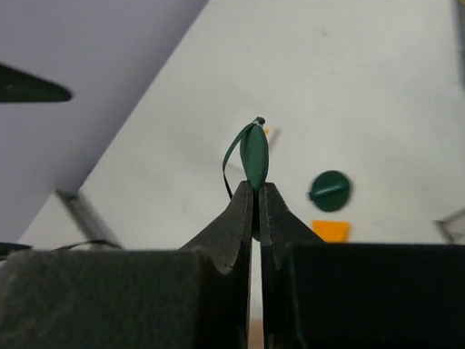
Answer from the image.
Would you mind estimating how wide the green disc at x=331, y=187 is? 5.1 cm.
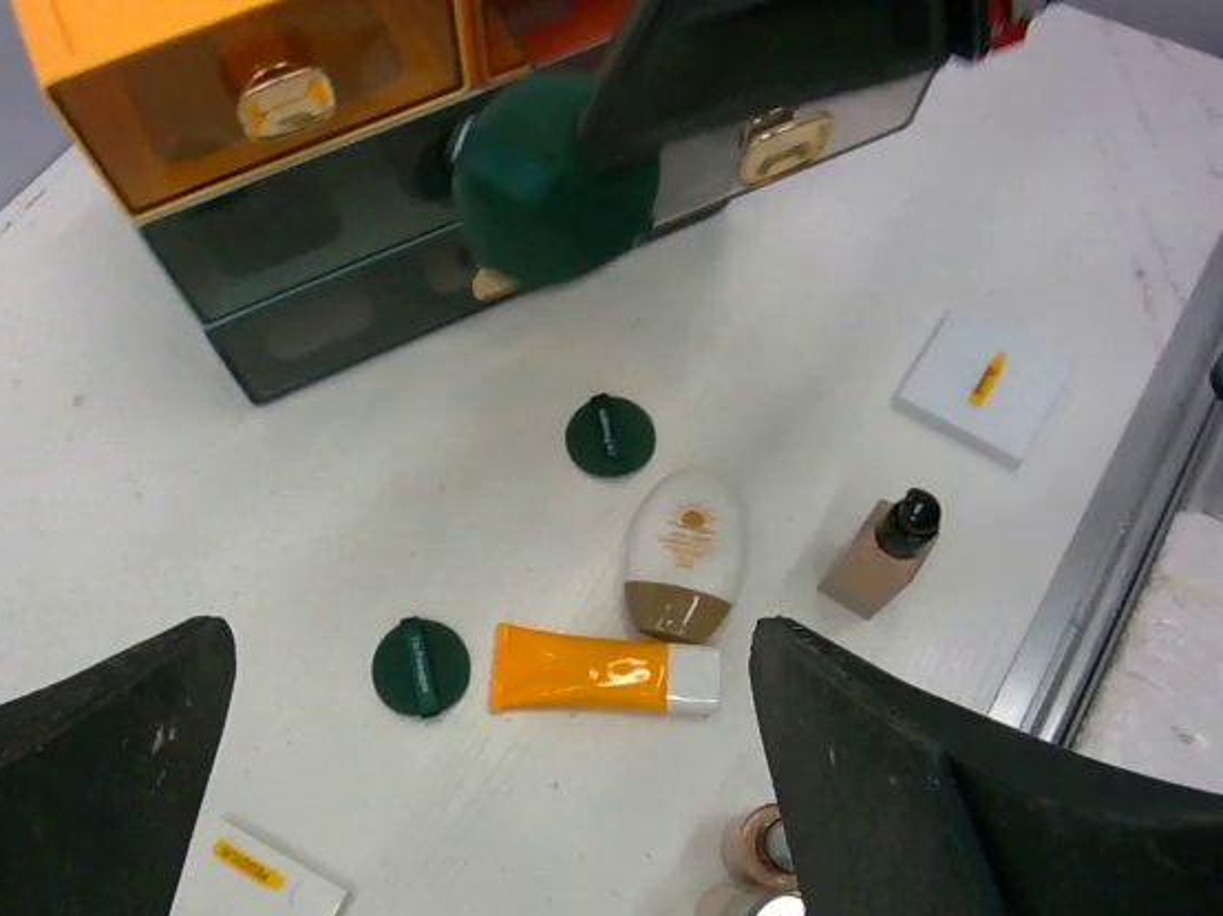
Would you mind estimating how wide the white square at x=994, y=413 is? 7.6 cm.
